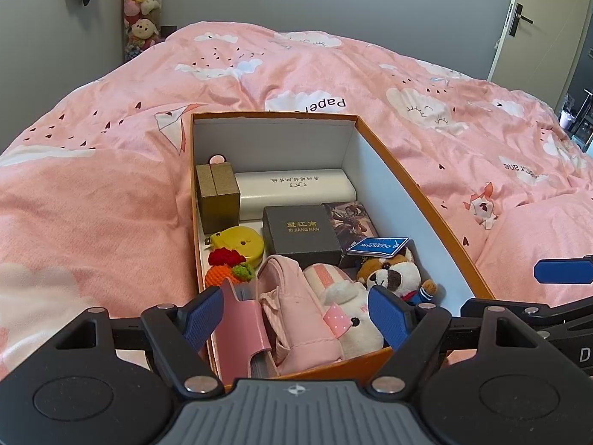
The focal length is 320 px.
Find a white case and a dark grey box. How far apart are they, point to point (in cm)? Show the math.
White case: pixel (295, 189), depth: about 40.1 cm
Dark grey box: pixel (301, 236), depth: about 33.5 cm
Offset in the image plane: about 5.5 cm
Depth offset = 40.1 - 33.5 = 6.6 cm
Distance = sqrt(offset in the image plane^2 + depth offset^2) = sqrt(5.5^2 + 6.6^2) = 8.6 cm
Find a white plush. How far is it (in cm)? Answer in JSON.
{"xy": [350, 315], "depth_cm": 23.3}
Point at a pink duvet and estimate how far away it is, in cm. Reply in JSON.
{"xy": [337, 67], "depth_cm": 65.2}
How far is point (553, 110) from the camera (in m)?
1.817
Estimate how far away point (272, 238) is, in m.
0.326
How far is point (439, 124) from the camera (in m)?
0.699
